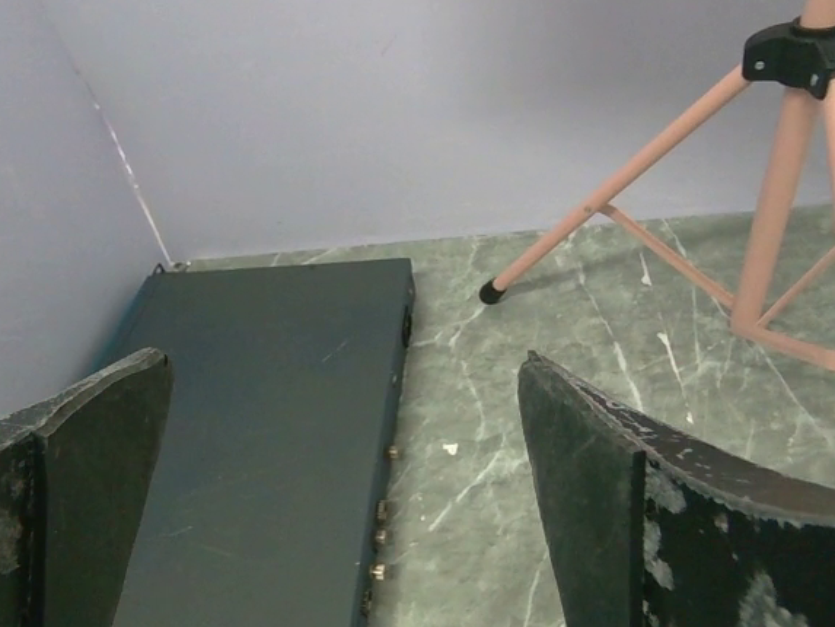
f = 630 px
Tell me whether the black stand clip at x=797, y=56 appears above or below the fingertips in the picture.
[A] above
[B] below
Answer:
[A]
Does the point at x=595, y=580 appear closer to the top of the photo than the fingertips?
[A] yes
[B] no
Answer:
[B]
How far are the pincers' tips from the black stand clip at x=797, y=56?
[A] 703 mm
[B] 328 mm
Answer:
[B]
